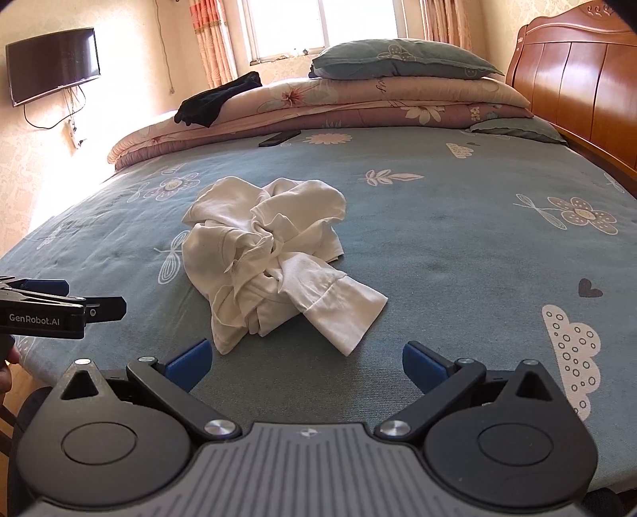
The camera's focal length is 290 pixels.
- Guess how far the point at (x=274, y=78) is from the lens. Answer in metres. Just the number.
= 2.278
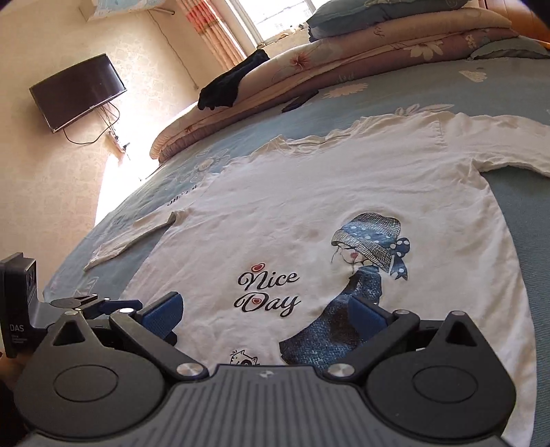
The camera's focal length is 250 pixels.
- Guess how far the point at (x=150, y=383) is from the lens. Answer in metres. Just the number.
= 0.048
